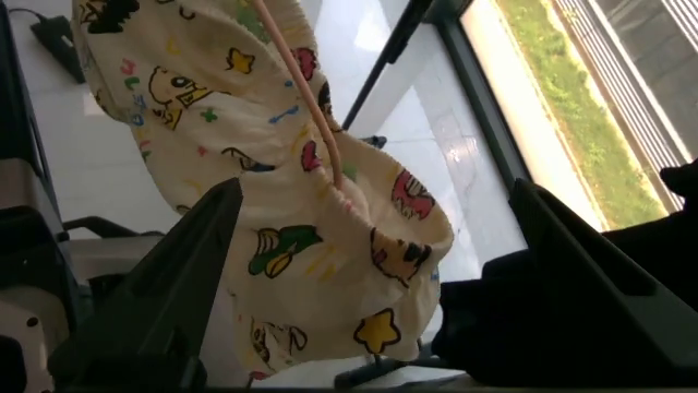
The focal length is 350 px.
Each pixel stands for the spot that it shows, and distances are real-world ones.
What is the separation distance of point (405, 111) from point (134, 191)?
2.666 feet

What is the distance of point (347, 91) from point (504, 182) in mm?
591

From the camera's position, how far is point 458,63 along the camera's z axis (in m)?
1.253

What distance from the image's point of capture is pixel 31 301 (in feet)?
0.935

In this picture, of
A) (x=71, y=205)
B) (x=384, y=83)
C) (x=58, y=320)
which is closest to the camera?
(x=58, y=320)

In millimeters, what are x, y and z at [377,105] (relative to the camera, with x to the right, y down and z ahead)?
(102, -292, 1131)

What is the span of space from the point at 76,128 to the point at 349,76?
0.766m

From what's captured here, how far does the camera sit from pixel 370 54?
119.6 cm

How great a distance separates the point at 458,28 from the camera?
1.281 metres

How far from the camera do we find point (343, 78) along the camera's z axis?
1.130 metres

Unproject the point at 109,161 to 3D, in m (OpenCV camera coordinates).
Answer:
(-0.593, -0.090, 0.879)

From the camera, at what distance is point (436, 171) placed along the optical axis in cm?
110.4

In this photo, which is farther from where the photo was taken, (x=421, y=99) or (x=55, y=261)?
(x=421, y=99)

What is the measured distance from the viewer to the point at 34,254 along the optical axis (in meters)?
0.306

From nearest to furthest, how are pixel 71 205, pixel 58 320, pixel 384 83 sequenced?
pixel 58 320 → pixel 71 205 → pixel 384 83

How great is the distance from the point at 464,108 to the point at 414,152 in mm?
272

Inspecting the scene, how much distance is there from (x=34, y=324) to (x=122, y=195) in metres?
0.664

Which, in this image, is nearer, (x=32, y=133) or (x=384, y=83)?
(x=32, y=133)

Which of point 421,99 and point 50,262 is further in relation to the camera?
point 421,99

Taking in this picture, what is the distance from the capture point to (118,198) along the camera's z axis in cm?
85.8

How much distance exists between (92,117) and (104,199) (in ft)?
0.744

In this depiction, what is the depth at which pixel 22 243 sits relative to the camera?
305mm

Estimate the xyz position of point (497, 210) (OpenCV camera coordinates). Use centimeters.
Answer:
(47.7, 4.2, 110.6)
